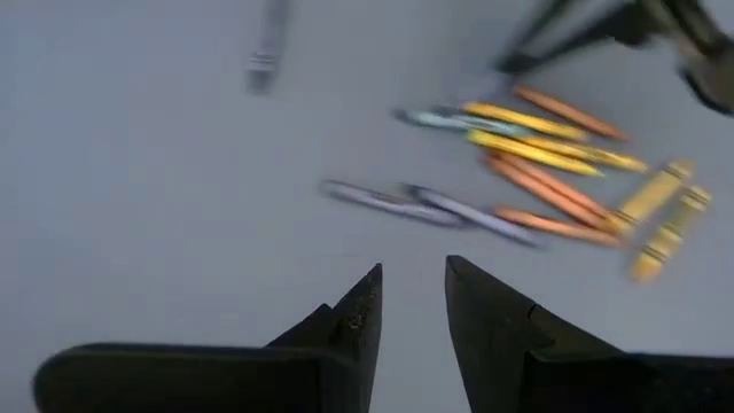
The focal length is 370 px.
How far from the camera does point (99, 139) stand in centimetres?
20.9

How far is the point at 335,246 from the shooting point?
8.47 inches

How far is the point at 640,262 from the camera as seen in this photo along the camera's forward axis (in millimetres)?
245

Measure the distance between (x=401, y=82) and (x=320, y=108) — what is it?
6.0 centimetres

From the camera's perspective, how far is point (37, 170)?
19.9cm

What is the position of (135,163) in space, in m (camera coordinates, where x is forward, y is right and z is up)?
(0.209, -0.133, 0.027)

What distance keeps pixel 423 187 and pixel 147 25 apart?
203 millimetres

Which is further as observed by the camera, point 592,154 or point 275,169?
point 592,154

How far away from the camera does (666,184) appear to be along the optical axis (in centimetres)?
26.7

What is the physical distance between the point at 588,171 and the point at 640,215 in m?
0.046

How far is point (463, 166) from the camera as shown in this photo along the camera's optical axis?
244 mm

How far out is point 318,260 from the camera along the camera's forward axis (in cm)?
21.1

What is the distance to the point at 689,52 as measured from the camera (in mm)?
194

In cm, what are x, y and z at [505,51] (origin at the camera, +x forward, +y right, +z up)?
(27.5, 10.1, 11.9)

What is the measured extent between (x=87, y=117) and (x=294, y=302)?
15.9cm

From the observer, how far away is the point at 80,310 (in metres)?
0.185

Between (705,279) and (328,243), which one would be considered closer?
(328,243)

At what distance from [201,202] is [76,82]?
0.344 feet

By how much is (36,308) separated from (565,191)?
12.11 inches

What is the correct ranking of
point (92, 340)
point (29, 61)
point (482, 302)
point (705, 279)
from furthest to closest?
point (705, 279) → point (29, 61) → point (92, 340) → point (482, 302)

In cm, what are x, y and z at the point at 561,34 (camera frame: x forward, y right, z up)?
(22.4, 11.6, 10.7)

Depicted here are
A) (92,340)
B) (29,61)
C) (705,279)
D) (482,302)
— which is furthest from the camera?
(705,279)
